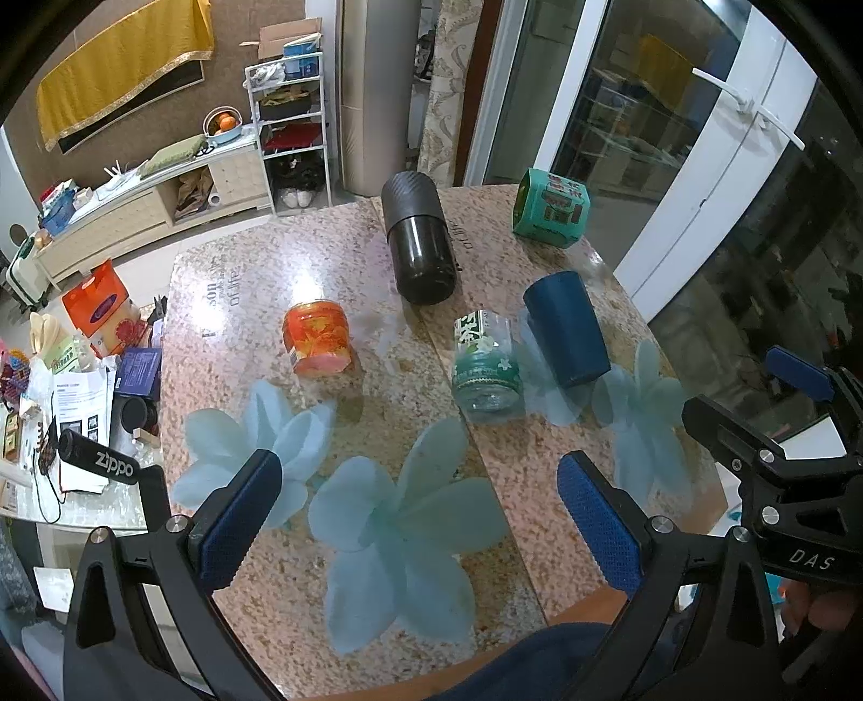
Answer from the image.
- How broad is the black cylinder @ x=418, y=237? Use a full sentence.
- The black cylinder @ x=418, y=237 is approximately 6.9 cm in width.
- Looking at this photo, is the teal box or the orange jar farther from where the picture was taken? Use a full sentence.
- Given the teal box and the orange jar, the farther one from the lens is the teal box.
